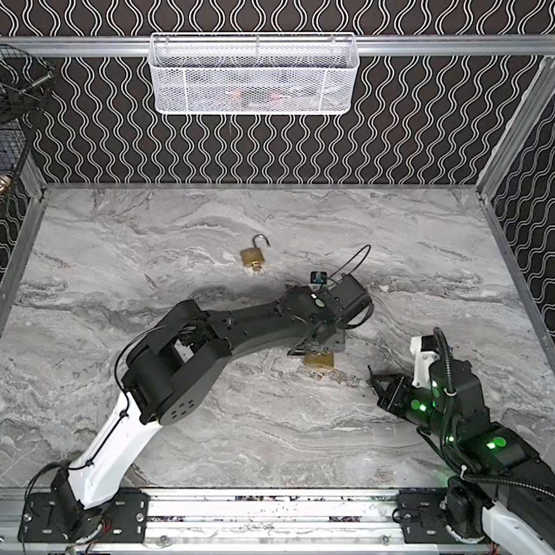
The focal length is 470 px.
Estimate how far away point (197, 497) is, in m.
0.790
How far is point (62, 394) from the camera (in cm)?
88.8
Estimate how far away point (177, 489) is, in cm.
79.2
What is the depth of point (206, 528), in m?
0.751
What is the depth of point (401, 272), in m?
1.066
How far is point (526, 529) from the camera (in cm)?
59.6
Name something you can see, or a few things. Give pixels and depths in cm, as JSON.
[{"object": "small brass padlock", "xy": [253, 259], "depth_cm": 106.9}, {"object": "aluminium base rail", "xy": [277, 522], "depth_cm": 76.5}]
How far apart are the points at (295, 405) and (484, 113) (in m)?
0.793
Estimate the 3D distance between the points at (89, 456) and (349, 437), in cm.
45.6
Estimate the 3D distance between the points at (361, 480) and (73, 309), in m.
0.652
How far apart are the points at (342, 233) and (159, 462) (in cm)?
64.2
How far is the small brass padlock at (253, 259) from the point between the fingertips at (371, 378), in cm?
36.0
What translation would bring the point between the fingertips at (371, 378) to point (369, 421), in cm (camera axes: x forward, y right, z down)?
-0.2, -0.4, 7.9
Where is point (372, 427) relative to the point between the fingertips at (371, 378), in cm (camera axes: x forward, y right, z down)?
-1.0, -0.1, 8.7
